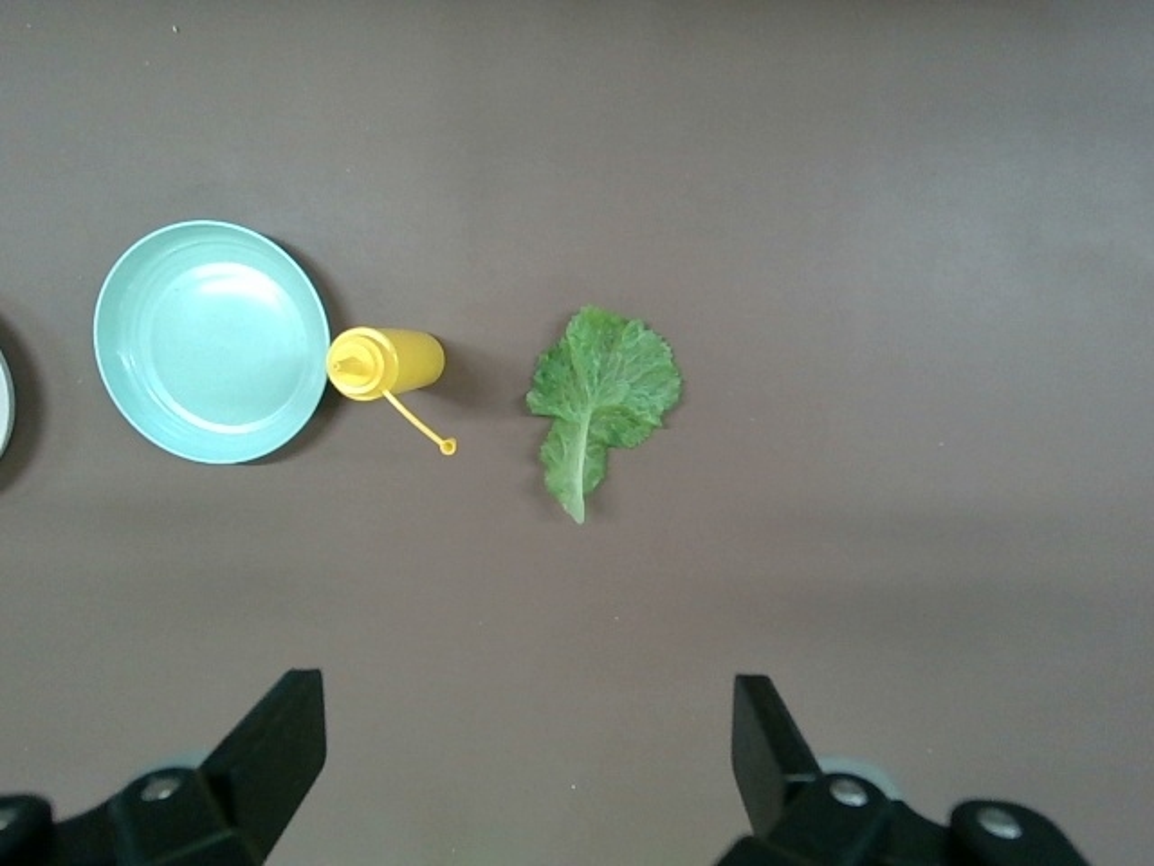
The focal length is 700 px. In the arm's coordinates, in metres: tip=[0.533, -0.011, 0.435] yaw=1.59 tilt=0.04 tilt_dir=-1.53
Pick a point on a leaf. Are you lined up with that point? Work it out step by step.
Leaf: at (606, 383)
Going straight down, the gripper lands at: (585, 449)
Offset right in the image: about 0.018 m
Offset up in the image: about 0.054 m
Image right, in the arm's axes = (cos(yaw), sin(yaw)) = (cos(1.59), sin(1.59)) = (-0.019, 1.000)
Image up, in the arm's axes = (-sin(yaw), cos(yaw)) = (-1.000, -0.019)
Move = offset right * image right + offset up * image up = 0.018 * (-0.019, 1.000) + 0.054 * (-1.000, -0.019) = (-0.054, 0.017) m
New position = tip + move = (0.533, -0.011) + (-0.054, 0.017) = (0.479, 0.006) m
Distance to move = sqrt((-0.054)^2 + 0.017^2) = 0.057 m
Lined up (within 0.02 m)? 0.057 >= 0.02, so no
